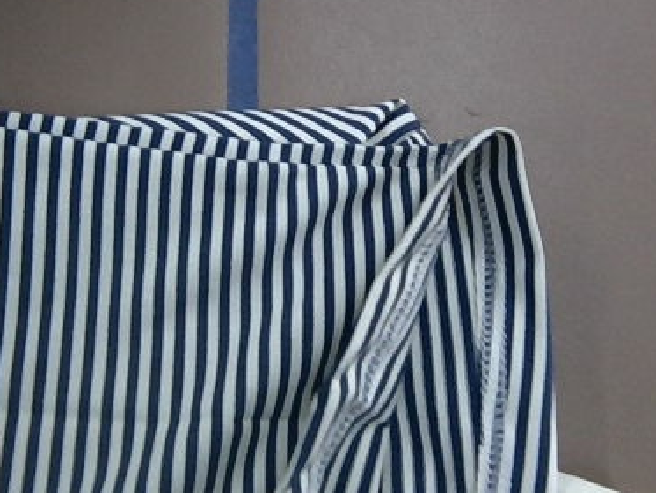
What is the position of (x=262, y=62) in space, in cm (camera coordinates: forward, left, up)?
(27.0, 2.2, 6.1)

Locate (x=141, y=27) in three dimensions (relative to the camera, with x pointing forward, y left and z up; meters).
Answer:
(0.266, 0.062, 0.073)

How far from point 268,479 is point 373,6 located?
0.17 m

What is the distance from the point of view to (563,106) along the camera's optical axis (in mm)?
285

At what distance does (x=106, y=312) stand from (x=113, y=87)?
7.7 cm

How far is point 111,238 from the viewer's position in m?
0.23

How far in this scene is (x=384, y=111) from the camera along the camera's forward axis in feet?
0.85

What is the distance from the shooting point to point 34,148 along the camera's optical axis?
0.23 meters

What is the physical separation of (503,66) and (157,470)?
0.18 metres

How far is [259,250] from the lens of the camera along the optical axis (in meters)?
0.23

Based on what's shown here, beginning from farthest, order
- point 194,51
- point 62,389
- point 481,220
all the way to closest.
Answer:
point 194,51 > point 481,220 > point 62,389

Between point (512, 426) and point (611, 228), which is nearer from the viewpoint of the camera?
point (512, 426)

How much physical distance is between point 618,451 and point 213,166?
0.483ft

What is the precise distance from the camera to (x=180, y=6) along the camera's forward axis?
10.69 inches

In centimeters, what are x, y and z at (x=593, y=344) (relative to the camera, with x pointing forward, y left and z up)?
(25.7, -8.3, -3.0)

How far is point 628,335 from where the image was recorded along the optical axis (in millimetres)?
260

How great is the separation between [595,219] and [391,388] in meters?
0.10

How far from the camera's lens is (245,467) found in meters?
0.22

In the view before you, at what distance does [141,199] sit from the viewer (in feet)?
0.76

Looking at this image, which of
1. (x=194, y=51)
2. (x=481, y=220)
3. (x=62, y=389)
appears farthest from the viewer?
(x=194, y=51)

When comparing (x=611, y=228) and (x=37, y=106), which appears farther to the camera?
(x=611, y=228)

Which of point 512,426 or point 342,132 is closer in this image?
point 512,426

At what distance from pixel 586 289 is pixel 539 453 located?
2.56 inches
